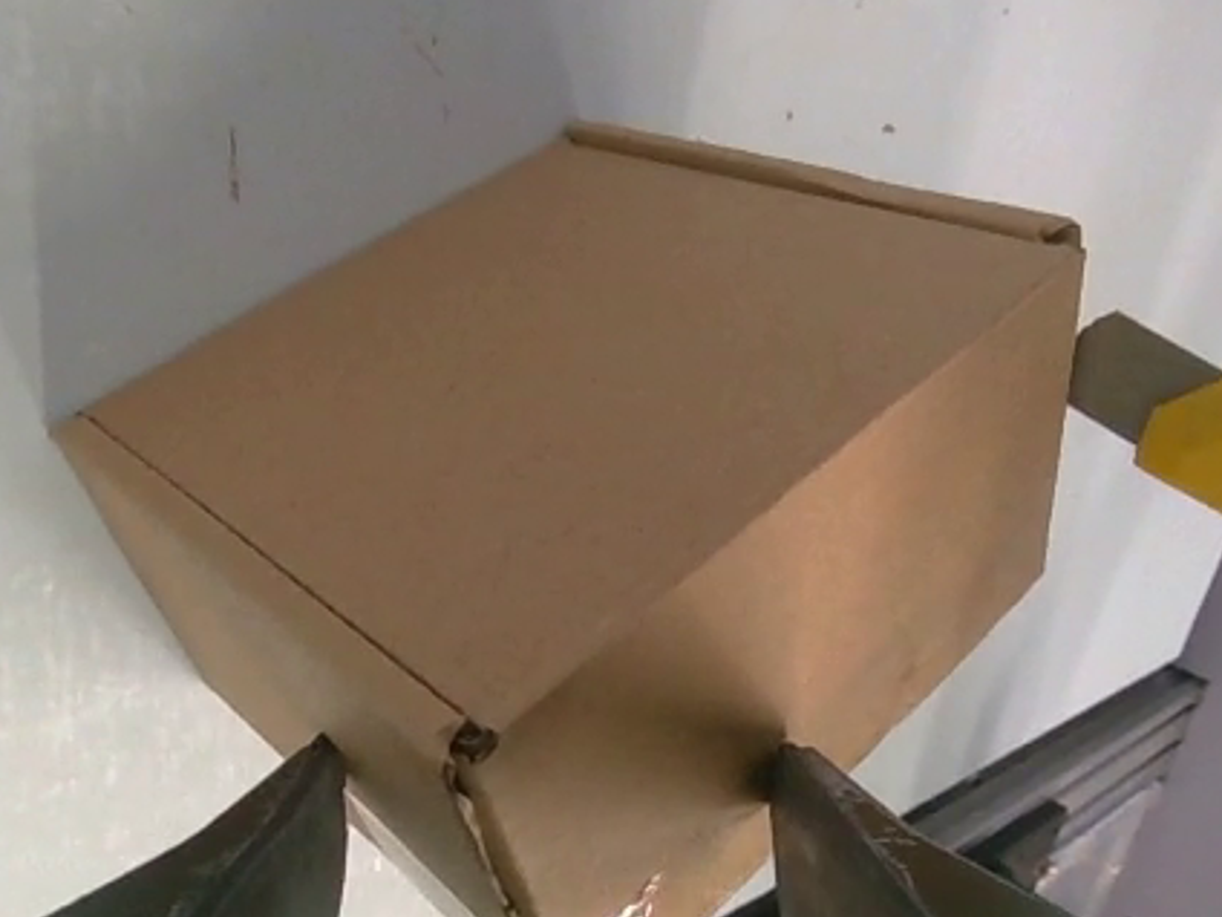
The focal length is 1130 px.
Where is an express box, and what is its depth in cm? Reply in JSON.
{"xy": [592, 465], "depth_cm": 13.3}
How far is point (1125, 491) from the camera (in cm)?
49.6
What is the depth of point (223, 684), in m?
0.189
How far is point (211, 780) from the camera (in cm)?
21.7
